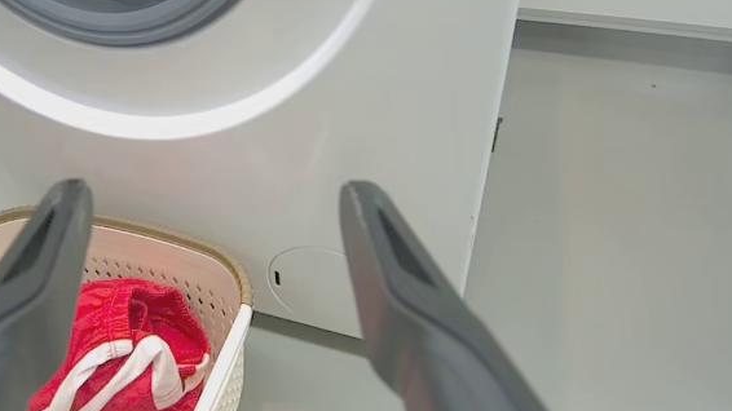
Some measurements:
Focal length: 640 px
Along the camera's viewing axis, the spot at (669,169) is 88.7 cm out.
Along the camera's viewing axis, the spot at (195,308) is 55.0 cm out.
Along the camera's viewing axis, the spot at (514,287) is 71.8 cm out.
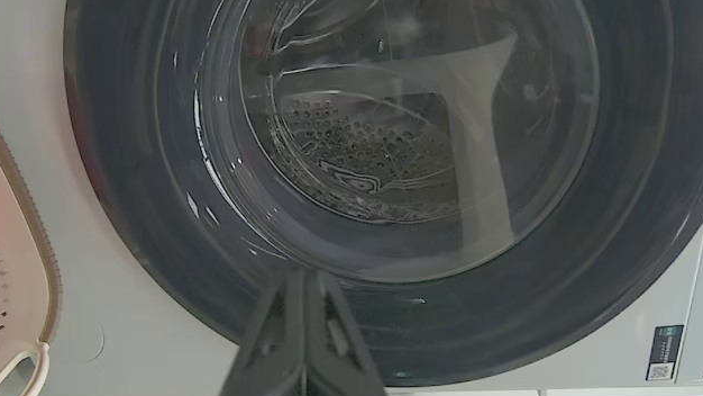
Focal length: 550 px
Along the camera's viewing axis, the spot at (593,50) is 36.7 cm out.
Along the camera's viewing axis, the spot at (98,198) is 40.2 cm out.
Along the camera's viewing axis, the spot at (597,286) is 39.4 cm out.
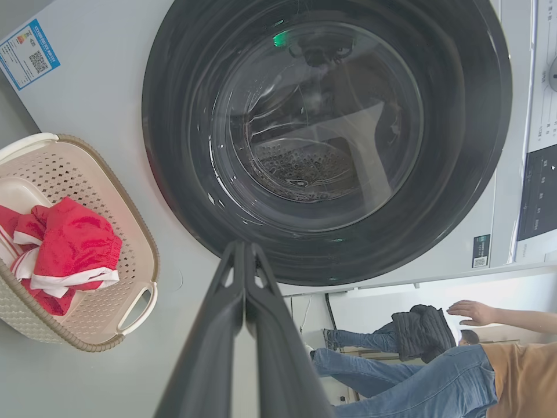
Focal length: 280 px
Along the camera's viewing axis, the spot at (108,154) is 41.4 cm out.
Along the camera's viewing axis, the spot at (46,258) is 31.8 cm out.
Along the camera's viewing axis, the spot at (390,270) is 44.2 cm out.
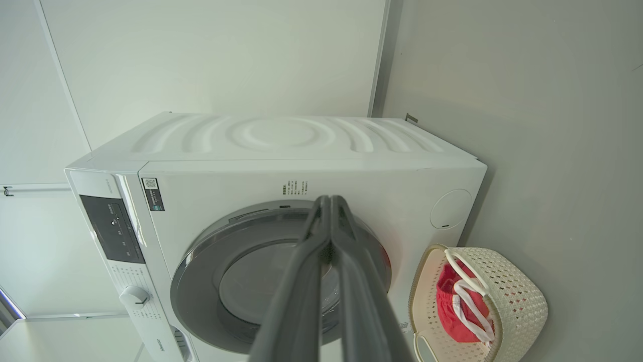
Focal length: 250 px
Along the camera's viewing axis, the spot at (287,199) is 40.3 cm out.
